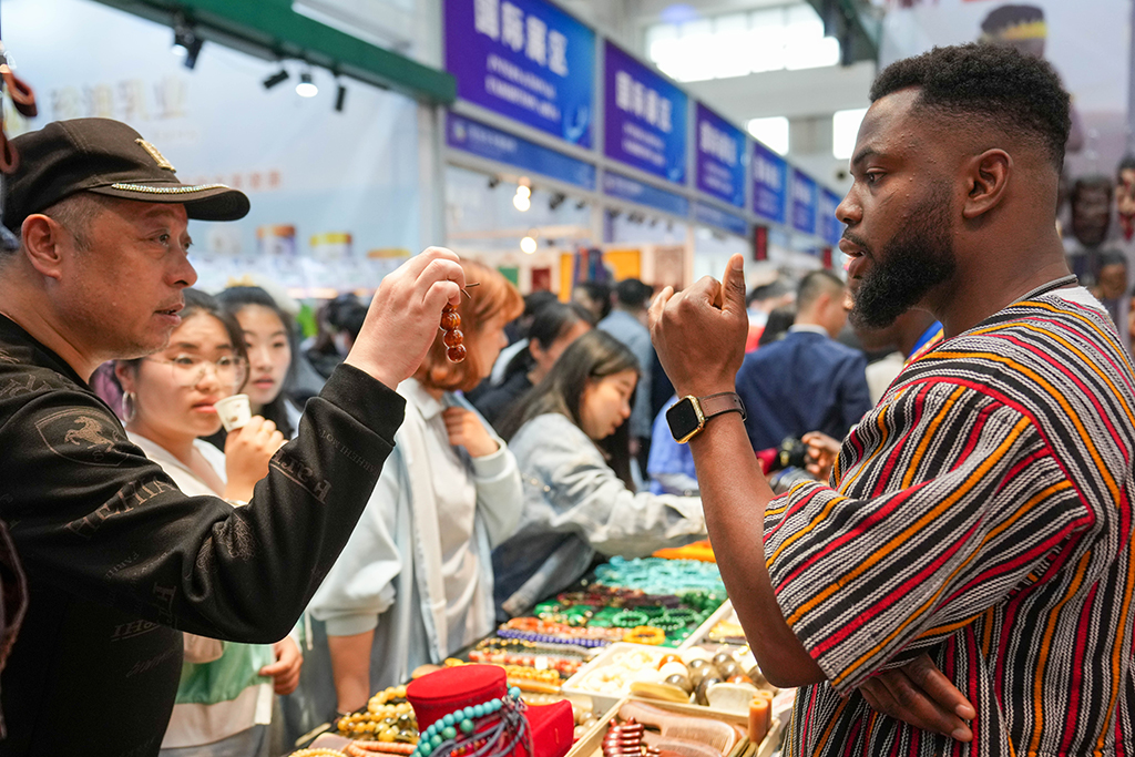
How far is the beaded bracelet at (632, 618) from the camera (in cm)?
269.7
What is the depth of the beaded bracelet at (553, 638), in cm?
249.2
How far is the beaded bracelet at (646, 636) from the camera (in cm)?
251.0
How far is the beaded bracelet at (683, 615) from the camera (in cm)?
273.4
